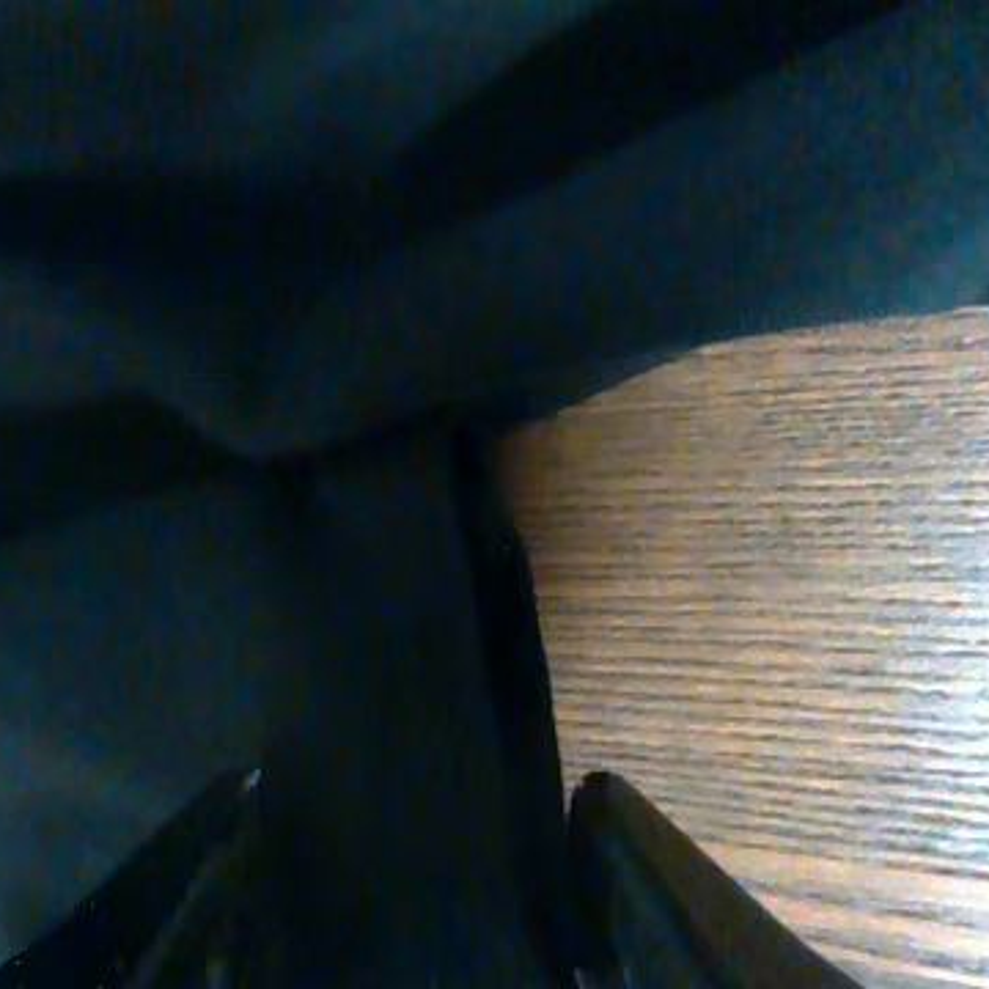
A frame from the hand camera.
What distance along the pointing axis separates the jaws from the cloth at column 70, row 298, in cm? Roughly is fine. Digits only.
4
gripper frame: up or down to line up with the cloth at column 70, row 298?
up
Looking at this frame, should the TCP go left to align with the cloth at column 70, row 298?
yes
